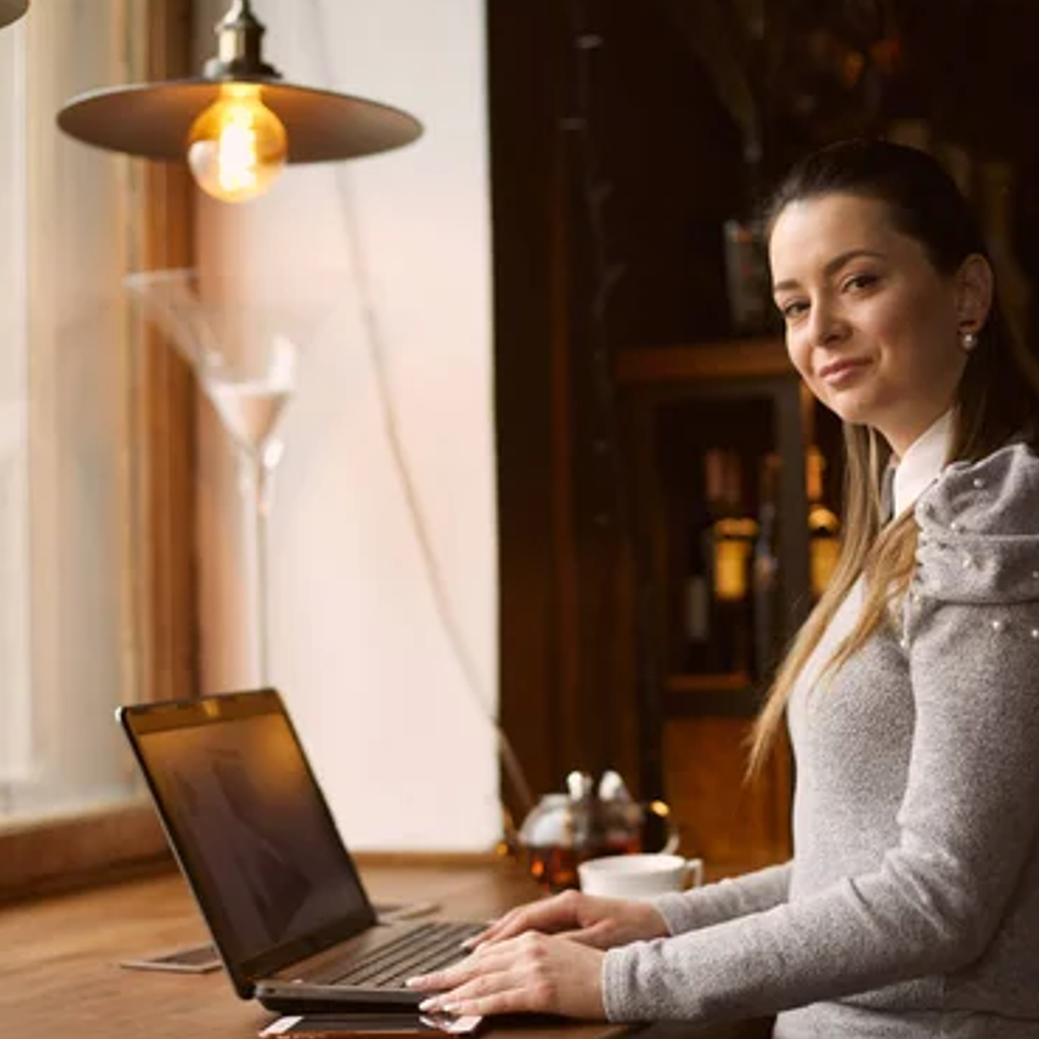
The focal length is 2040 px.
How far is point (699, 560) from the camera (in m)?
3.207
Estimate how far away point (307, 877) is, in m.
1.789
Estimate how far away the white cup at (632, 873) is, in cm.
190.9
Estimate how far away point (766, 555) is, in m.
3.201
